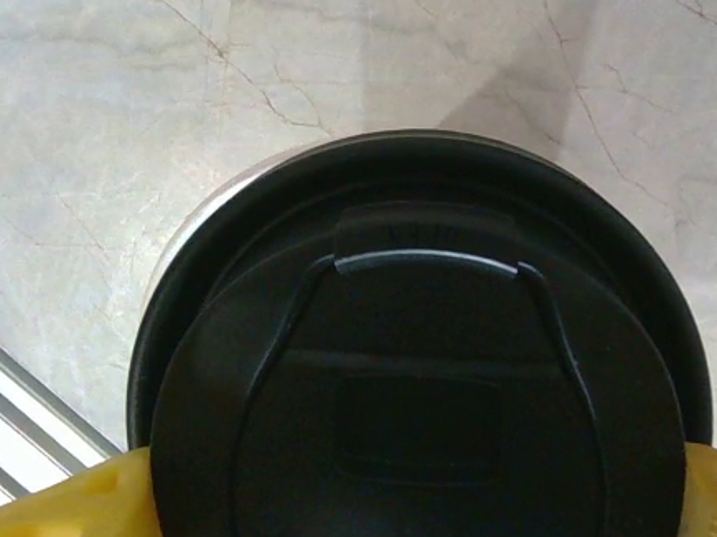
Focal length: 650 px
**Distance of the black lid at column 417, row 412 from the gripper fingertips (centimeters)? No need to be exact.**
2 centimeters.

